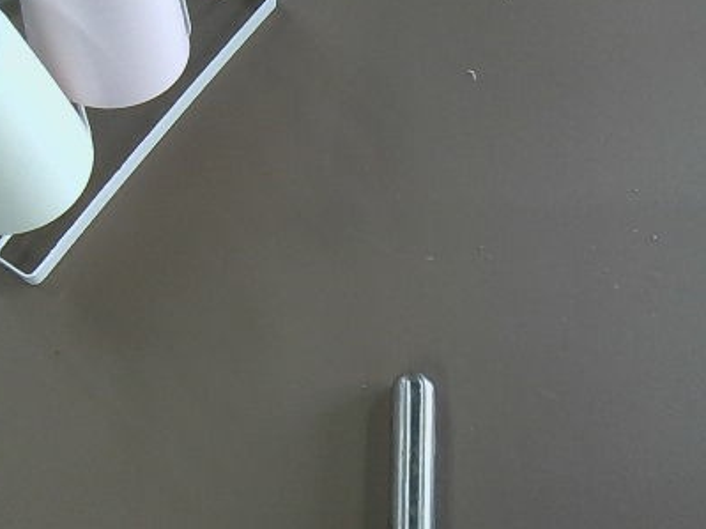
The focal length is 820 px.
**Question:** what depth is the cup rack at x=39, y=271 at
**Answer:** Looks like 443 mm.

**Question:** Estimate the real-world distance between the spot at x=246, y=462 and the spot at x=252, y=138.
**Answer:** Approximately 189 mm.

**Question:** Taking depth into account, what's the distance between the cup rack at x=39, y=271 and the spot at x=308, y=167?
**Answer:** roughly 162 mm

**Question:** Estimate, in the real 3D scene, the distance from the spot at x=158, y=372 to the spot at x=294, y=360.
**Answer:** About 74 mm.

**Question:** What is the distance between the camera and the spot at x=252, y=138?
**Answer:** Roughly 491 mm.

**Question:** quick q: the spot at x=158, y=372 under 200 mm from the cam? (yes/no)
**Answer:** No.

